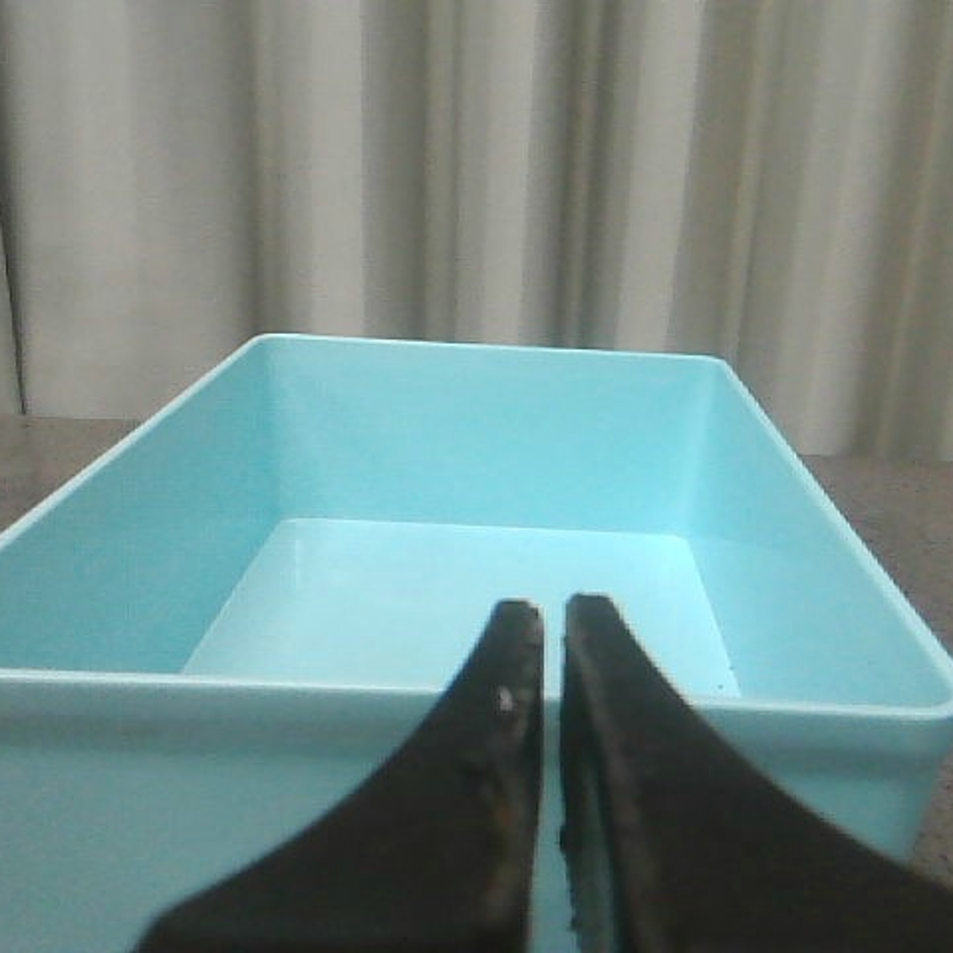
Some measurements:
the light turquoise-blue box at (199,644) fingertip range ... 32.1 cm.
